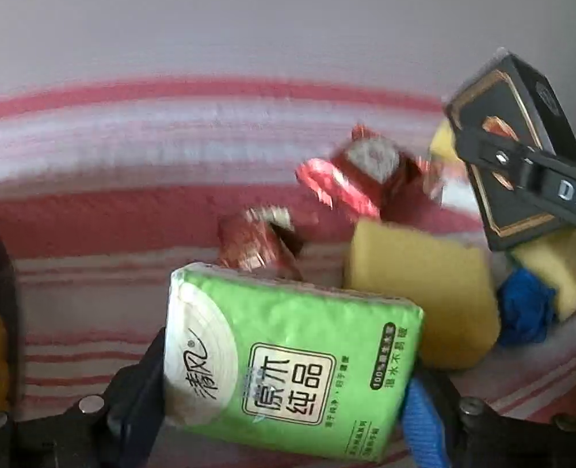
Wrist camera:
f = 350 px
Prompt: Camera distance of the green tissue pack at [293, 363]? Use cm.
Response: 8.4 centimeters.

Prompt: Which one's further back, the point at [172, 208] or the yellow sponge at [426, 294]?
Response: The point at [172, 208].

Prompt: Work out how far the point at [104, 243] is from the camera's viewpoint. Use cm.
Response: 16.8 centimeters.

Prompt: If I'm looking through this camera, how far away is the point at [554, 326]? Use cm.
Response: 17.2 centimeters.

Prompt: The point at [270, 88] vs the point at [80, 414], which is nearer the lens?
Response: The point at [80, 414].

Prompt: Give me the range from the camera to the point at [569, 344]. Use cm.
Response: 16.4 centimeters.

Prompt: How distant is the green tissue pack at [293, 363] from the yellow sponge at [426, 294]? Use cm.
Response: 8.0 centimeters.

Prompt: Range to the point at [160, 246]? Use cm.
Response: 17.3 centimeters.

